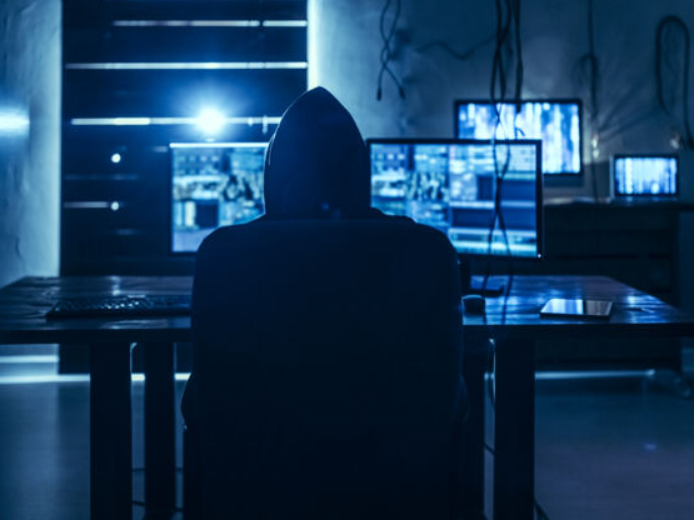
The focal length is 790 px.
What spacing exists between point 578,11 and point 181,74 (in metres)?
2.27

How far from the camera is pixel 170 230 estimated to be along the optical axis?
2.21 meters

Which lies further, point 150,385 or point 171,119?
point 171,119

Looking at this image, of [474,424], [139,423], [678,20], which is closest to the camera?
[474,424]

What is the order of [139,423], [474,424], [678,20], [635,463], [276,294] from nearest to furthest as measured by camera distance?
[276,294], [474,424], [635,463], [139,423], [678,20]

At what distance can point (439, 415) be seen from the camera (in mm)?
1117

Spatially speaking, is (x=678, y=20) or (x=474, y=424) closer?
(x=474, y=424)

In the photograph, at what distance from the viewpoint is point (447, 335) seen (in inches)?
42.4

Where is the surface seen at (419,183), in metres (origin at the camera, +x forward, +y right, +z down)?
(2.09, 0.19, -0.20)

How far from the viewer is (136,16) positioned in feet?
14.8

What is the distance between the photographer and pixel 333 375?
1.07 meters

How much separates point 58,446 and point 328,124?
2.31 m

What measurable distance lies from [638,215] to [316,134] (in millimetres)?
2960

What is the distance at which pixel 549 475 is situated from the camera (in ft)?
8.65

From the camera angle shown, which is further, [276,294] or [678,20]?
[678,20]

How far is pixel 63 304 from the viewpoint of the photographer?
1.74 metres

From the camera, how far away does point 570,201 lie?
3999 millimetres

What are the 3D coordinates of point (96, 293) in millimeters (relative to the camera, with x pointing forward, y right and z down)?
(2047, -631, 84)

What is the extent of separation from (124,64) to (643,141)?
2957 millimetres

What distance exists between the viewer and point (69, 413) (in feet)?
11.9

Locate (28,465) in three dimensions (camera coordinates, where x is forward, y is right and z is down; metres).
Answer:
(2.88, -1.13, 0.73)

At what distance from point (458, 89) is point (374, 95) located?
1.57ft

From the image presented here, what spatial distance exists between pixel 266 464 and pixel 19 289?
1.29m
